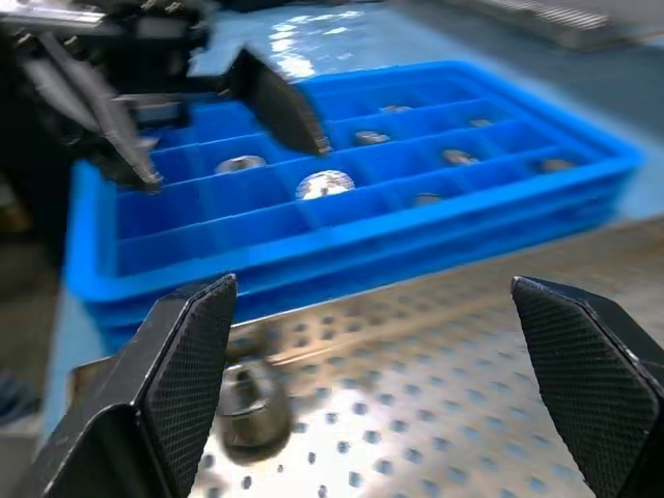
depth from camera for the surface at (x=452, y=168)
11.4 in
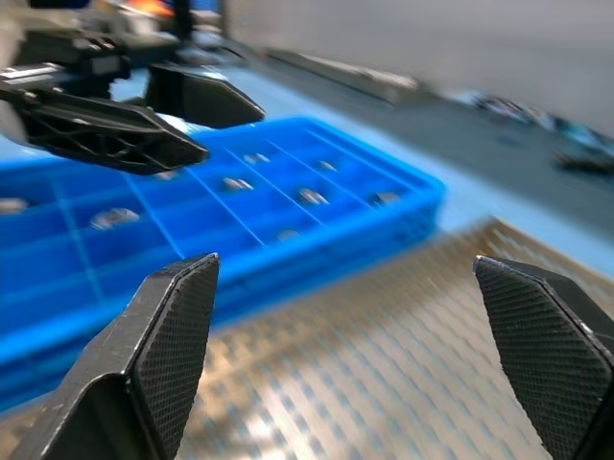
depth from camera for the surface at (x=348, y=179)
15.7 in
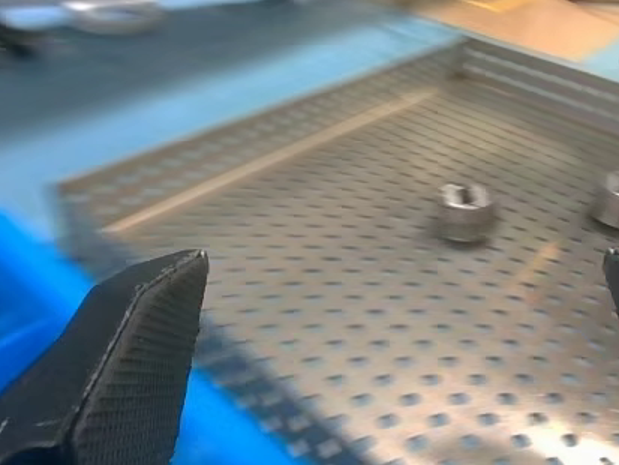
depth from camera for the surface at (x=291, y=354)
10.7 in
